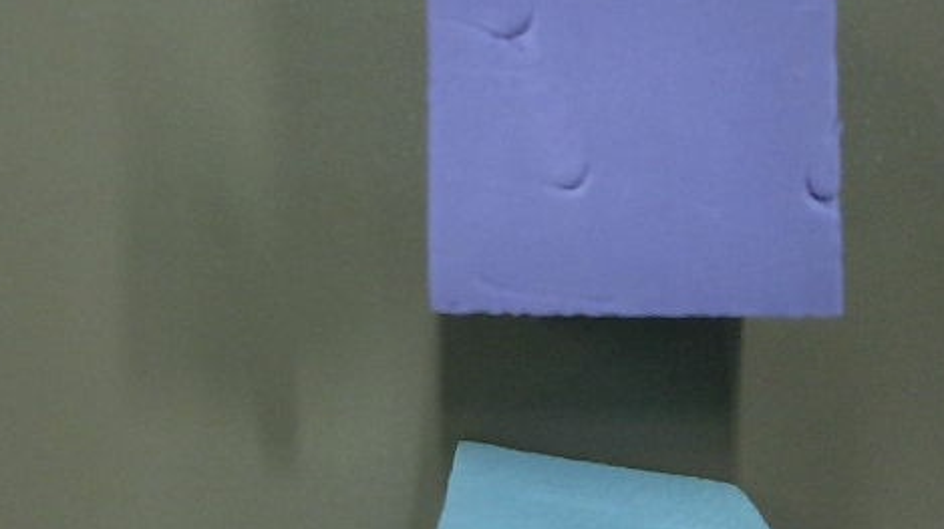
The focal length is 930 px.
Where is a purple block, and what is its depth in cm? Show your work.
Position in the image: (637, 125)
Edge pixels: (431, 114), (836, 114)
Size in pixels = 836 - 431 = 405 px
Real size ≈ 5.9 cm
Distance from the camera = focal length * real size / size in pixels = 930 * 5.9 / 405 = 13.5 cm
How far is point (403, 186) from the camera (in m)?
0.200
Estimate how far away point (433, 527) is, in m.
0.199
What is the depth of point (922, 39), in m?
0.192
